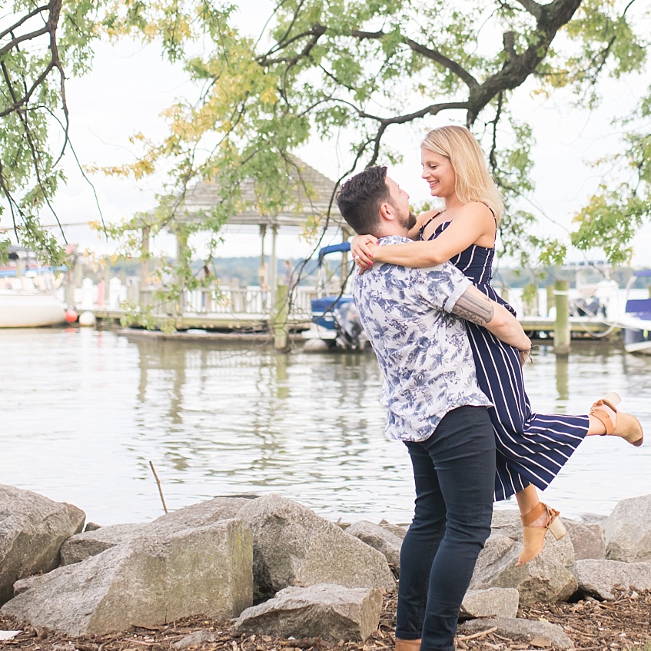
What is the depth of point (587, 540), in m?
6.31
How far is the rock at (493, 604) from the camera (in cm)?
473.8
